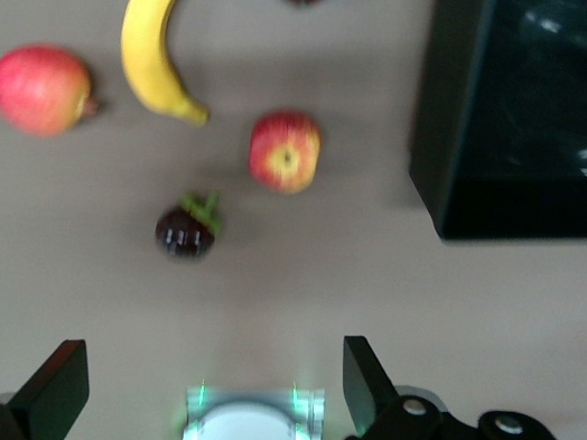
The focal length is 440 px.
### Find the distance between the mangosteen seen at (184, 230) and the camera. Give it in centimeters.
Roughly 43.3 centimetres

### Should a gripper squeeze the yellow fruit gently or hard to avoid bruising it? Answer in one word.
Gently

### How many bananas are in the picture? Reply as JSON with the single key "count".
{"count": 1}

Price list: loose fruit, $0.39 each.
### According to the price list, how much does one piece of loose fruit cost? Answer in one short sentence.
One piece of loose fruit costs $0.39.

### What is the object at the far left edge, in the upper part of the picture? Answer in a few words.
A red, round fruit

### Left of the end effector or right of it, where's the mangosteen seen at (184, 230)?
Left

